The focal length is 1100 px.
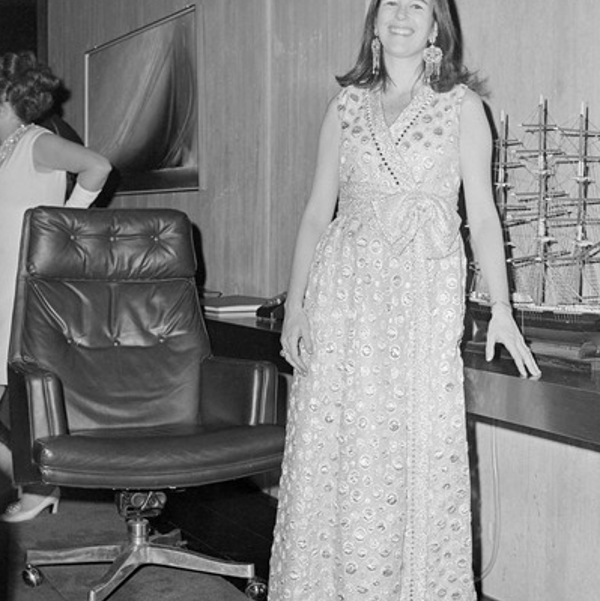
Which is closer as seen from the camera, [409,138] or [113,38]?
[409,138]

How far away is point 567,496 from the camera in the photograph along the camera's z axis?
265 centimetres

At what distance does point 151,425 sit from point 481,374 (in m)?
1.25

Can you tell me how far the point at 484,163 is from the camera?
7.88 ft

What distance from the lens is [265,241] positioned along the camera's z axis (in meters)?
3.93

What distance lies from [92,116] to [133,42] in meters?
0.53

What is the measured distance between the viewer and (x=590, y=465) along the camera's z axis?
2.58 meters

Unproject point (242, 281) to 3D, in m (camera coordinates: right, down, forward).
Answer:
(-0.21, -0.07, 4.09)

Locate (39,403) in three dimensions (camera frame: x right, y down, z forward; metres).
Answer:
(-0.68, 0.27, 2.93)

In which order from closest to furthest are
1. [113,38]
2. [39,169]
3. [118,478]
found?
[118,478], [39,169], [113,38]

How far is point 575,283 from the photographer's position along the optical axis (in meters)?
2.62

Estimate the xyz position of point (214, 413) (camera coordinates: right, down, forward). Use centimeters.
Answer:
(-25, 33, 327)

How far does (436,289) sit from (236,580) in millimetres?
1136

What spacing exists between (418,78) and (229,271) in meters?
1.87

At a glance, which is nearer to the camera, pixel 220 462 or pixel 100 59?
pixel 220 462

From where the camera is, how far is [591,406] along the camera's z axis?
2.04 meters

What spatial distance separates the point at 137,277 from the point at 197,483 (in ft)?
2.74

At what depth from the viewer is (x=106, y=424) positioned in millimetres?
3295

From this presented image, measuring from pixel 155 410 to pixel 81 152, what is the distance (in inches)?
35.8

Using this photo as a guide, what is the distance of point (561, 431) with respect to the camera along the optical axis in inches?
83.9

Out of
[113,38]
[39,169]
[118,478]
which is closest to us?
[118,478]

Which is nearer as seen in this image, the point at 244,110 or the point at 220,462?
the point at 220,462

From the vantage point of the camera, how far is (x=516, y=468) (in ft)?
9.26
